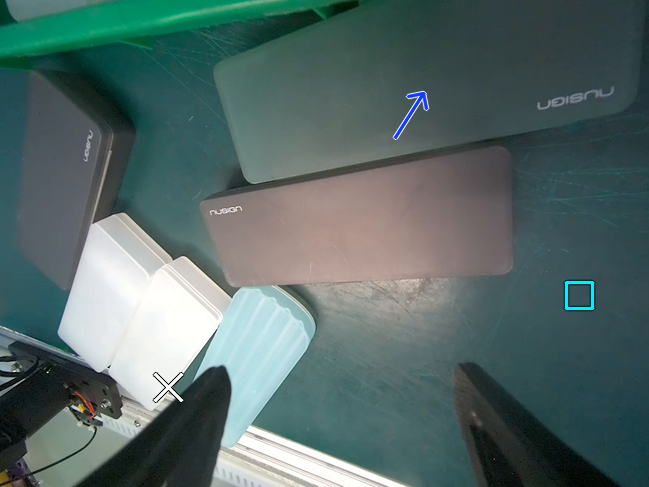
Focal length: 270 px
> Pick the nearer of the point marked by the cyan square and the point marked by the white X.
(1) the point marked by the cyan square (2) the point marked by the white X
(1) the point marked by the cyan square
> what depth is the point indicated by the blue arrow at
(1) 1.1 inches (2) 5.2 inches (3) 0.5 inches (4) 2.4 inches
(2) 5.2 inches
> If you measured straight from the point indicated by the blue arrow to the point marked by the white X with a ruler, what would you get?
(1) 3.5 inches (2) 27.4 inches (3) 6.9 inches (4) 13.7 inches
(4) 13.7 inches
